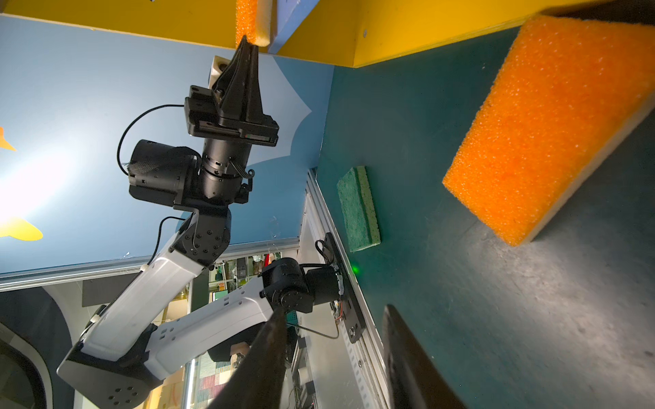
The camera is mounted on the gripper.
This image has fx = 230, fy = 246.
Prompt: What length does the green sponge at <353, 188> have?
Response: About 11.6 cm

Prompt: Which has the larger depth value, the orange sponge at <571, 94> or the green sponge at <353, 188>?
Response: The green sponge

